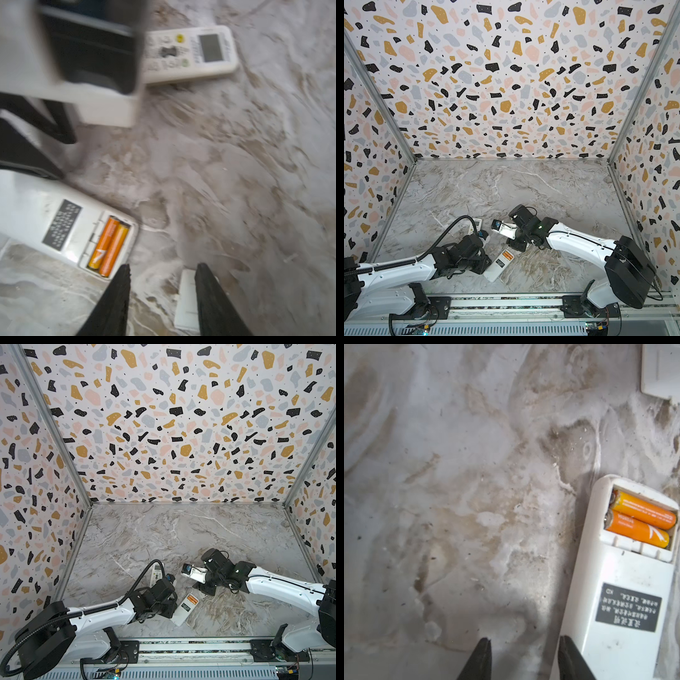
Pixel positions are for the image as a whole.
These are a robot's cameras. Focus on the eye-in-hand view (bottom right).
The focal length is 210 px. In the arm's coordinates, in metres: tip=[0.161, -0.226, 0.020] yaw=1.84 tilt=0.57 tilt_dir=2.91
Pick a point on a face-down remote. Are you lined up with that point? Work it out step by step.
Face-down remote: pixel (618, 626)
Going straight down, the gripper lands at: (514, 639)
Offset right in the picture ≈ 0.046 m
Offset up in the picture ≈ 0.008 m
Picture right, in the arm's axes = (cos(yaw), sin(yaw)) = (cos(1.84), sin(1.84)) = (-0.266, 0.964)
Picture up, in the arm's axes = (-sin(yaw), cos(yaw)) = (-0.964, -0.266)
Move = offset right × picture right + offset up × picture up = 0.046 × (-0.266, 0.964) + 0.008 × (-0.964, -0.266) = (-0.020, 0.042) m
Goal = tip + move = (0.161, -0.226) + (-0.020, 0.042) = (0.141, -0.184) m
Length of the move = √((-0.020)² + 0.042²) = 0.047 m
Lined up (within 0.02 m)? 0.047 ≥ 0.02, so no
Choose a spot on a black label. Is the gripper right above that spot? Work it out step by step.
Black label: pixel (628, 607)
Going straight down, the gripper lands at: (514, 639)
Offset right in the picture ≈ 0.051 m
Offset up in the picture ≈ 0.016 m
Picture right, in the arm's axes = (cos(yaw), sin(yaw)) = (cos(1.84), sin(1.84)) = (-0.266, 0.964)
Picture up, in the arm's axes = (-sin(yaw), cos(yaw)) = (-0.964, -0.266)
Move = offset right × picture right + offset up × picture up = 0.051 × (-0.266, 0.964) + 0.016 × (-0.964, -0.266) = (-0.029, 0.045) m
Goal = tip + move = (0.161, -0.226) + (-0.029, 0.045) = (0.132, -0.181) m
Length of the move = √((-0.029)² + 0.045²) = 0.054 m
Lined up (within 0.02 m)? 0.054 ≥ 0.02, so no
